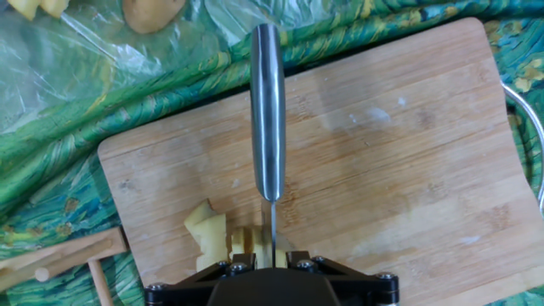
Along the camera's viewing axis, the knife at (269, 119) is 140 mm out.
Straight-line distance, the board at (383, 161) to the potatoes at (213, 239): 162 mm.
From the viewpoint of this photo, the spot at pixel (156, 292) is 105 mm away.
